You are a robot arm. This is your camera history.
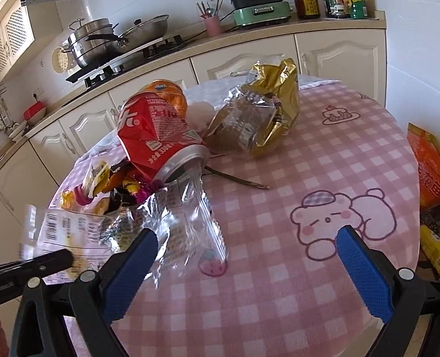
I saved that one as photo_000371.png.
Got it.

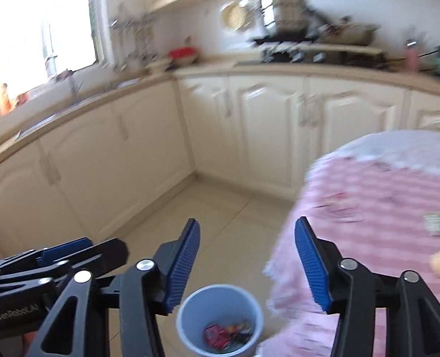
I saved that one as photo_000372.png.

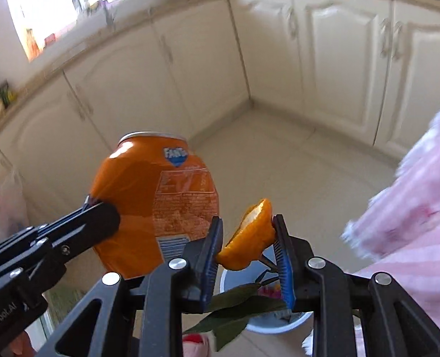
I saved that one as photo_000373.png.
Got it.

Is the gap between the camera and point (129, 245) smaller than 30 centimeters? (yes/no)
Yes.

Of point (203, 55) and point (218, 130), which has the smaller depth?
Point (203, 55).

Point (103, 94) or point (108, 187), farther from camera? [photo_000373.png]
Point (103, 94).

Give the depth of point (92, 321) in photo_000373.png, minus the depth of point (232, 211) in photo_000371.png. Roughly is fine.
-14 centimeters.

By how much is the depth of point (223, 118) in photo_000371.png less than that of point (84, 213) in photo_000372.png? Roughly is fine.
77 centimeters.

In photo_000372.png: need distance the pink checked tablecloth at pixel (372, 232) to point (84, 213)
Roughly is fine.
About 121 centimeters.

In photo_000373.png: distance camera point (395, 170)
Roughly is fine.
About 80 centimeters.

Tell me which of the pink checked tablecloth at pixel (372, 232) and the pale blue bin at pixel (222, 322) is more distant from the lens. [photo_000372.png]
The pale blue bin.

